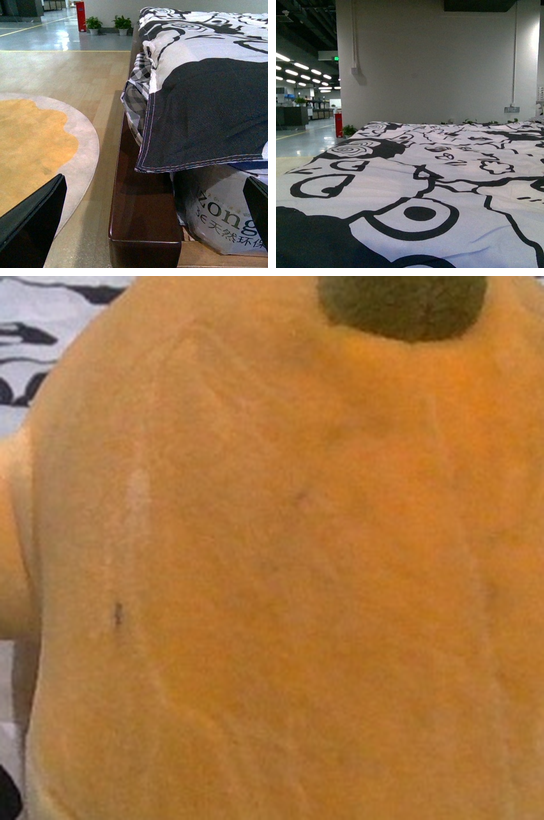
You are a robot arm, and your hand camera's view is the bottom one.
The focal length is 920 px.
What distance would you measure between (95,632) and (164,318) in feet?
0.132

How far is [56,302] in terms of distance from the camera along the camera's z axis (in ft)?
2.592

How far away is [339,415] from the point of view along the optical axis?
0.313 ft

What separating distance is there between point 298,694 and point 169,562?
21 millimetres

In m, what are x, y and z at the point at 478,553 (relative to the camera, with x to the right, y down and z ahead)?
(0.020, 0.001, 0.091)

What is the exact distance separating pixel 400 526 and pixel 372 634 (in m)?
0.011

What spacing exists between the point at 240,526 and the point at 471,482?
2.3 cm

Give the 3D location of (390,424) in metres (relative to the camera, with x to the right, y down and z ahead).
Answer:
(0.012, -0.012, 0.094)

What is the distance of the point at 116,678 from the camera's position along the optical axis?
0.333ft

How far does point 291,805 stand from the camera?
0.292 feet

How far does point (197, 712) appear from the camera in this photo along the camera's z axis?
0.094m

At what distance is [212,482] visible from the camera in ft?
0.326

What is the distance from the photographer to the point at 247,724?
0.092m

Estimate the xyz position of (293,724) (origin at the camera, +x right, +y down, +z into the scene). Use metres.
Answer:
(0.002, 0.017, 0.090)

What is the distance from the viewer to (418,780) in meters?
0.087

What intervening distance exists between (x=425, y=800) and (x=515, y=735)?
0.035 ft

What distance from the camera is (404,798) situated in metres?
0.087

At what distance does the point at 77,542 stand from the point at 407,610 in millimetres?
44
